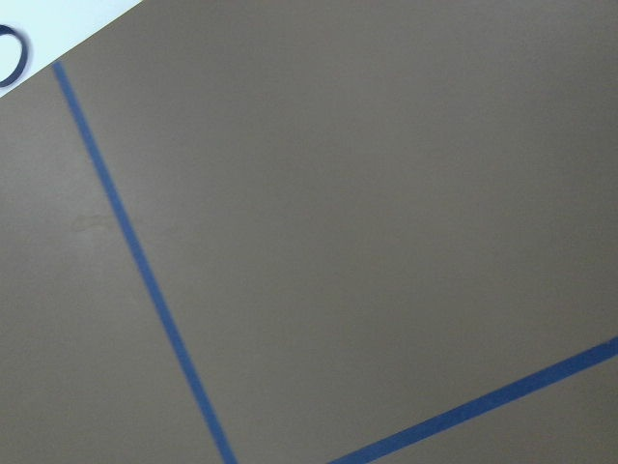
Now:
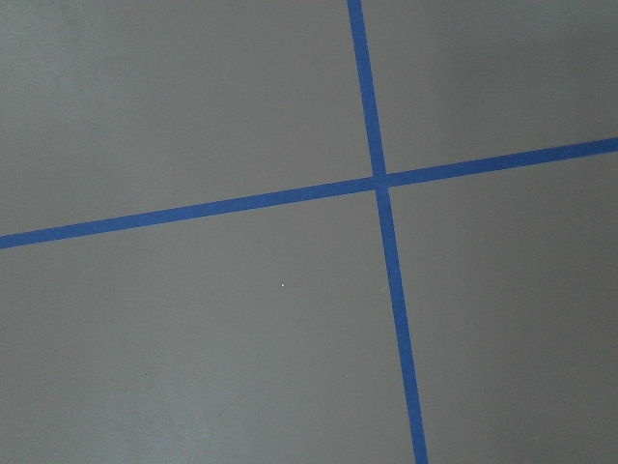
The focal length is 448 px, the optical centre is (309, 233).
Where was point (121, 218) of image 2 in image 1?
out of view
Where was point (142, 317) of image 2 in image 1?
out of view
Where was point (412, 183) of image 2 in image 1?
out of view
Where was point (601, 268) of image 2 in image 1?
out of view
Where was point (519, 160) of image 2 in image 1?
[366, 449]
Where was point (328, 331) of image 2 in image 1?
out of view
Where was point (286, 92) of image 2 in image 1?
[133, 430]
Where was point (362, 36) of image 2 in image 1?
[185, 361]
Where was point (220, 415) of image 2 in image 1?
out of view
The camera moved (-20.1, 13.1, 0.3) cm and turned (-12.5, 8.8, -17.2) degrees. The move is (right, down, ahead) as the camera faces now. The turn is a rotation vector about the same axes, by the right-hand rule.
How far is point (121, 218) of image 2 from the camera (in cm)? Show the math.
In image 1: out of view, so can't triangulate
Depth by eye ~ 35.9 cm
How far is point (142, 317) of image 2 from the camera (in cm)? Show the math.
In image 1: out of view, so can't triangulate
Depth by eye ~ 36.5 cm
